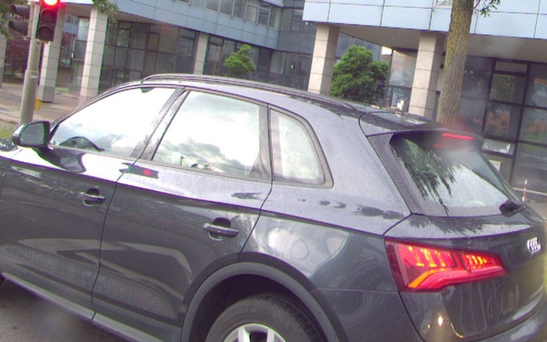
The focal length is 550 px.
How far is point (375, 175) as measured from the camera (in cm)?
234

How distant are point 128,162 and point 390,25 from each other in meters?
18.2

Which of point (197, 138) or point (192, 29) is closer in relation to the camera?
point (197, 138)

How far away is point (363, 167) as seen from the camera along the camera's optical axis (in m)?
2.37

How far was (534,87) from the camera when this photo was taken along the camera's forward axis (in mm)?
22070

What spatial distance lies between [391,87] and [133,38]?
22.5m

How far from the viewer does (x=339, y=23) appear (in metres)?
21.4

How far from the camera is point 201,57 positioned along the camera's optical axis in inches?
1575

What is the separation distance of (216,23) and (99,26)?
27.5 ft

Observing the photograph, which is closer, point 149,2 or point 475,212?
point 475,212

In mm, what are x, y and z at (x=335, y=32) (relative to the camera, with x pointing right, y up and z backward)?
(2587, 5556, -22709)

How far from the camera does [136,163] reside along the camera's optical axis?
3.08 metres

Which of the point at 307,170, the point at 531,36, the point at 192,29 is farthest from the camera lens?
the point at 192,29

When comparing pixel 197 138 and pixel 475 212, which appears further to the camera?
pixel 197 138

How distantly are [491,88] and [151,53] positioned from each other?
25.6 m

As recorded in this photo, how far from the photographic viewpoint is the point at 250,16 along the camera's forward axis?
4299 cm

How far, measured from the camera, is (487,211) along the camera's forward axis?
310 cm

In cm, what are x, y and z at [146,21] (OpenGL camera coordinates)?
(-841, 976, -3881)

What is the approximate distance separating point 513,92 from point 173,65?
2297cm

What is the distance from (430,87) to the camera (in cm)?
1938

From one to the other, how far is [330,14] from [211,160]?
19.5 meters

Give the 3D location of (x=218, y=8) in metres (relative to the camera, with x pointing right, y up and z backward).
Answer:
(-3.82, 11.03, -39.62)

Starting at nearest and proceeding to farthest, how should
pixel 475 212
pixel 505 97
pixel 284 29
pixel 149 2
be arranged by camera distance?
pixel 475 212 < pixel 505 97 < pixel 149 2 < pixel 284 29
